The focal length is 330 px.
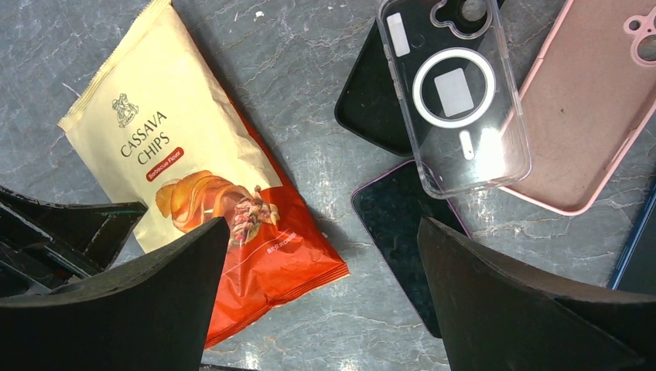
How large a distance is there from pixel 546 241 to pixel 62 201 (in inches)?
20.19

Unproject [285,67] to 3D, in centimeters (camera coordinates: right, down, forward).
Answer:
(-3.6, -10.3, 29.0)

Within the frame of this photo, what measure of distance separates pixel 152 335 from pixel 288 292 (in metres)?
0.23

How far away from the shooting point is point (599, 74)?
0.722ft

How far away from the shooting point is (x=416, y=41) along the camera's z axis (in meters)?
0.24

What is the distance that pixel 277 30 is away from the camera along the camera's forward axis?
0.940 ft

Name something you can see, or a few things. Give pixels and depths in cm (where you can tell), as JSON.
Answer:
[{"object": "pink case", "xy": [584, 116], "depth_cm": 22.6}, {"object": "phone", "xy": [399, 231], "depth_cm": 27.7}, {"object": "clear case", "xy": [452, 93]}]

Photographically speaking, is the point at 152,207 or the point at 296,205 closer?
the point at 296,205

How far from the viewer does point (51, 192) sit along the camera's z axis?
407 mm

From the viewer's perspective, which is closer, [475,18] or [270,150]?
[475,18]

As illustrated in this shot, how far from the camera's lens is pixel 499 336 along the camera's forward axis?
0.264 ft

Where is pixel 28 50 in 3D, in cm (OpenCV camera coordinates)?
(-34.2, -15.6, 37.9)

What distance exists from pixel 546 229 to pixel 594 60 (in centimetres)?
12.1

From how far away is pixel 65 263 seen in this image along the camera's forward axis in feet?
0.82

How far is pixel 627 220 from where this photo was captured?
232mm

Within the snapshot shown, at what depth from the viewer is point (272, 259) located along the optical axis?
0.29m

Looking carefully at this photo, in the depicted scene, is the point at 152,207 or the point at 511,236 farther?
the point at 152,207

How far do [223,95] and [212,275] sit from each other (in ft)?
0.65
